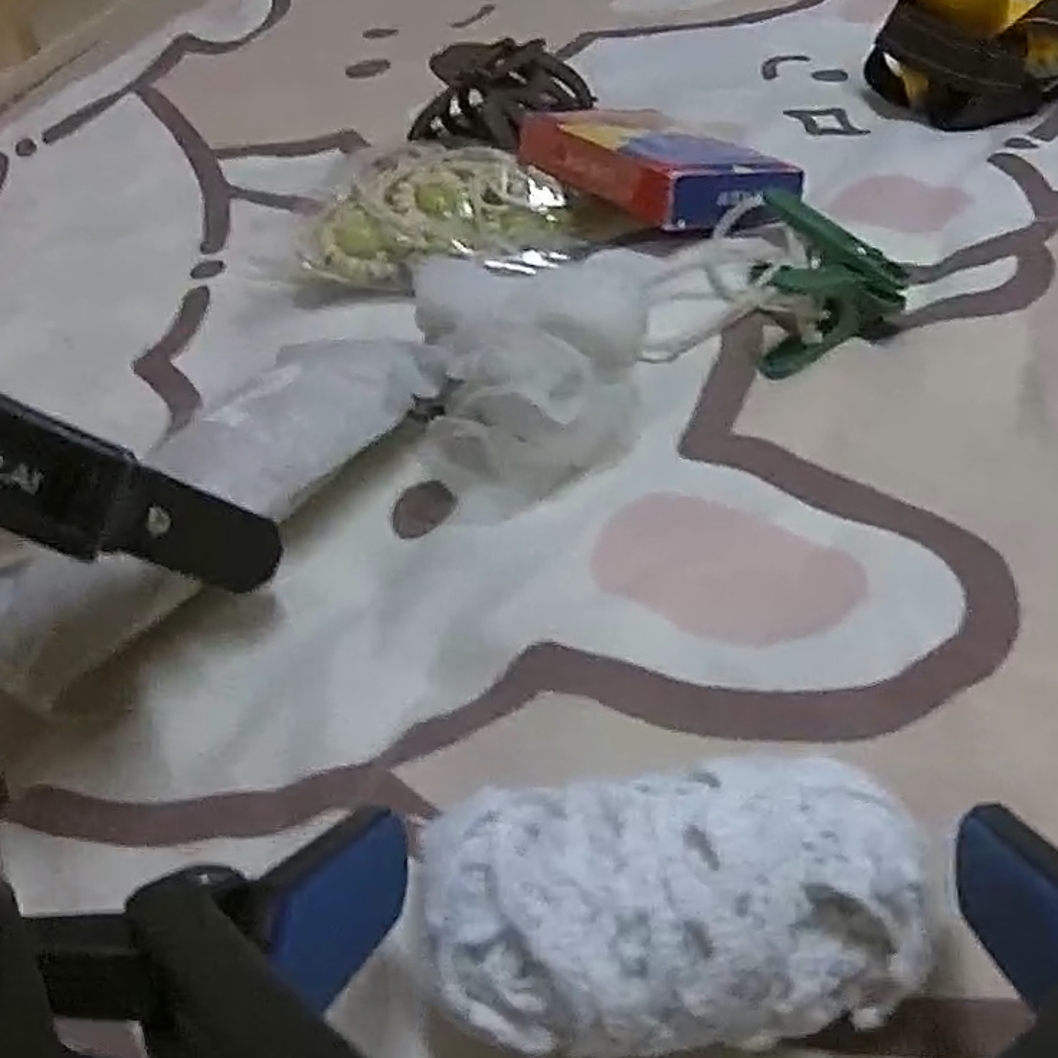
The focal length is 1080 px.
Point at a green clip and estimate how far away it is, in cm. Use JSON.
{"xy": [855, 282], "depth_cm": 28.6}
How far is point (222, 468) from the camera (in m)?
0.228
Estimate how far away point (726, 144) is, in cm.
36.5
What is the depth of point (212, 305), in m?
0.354
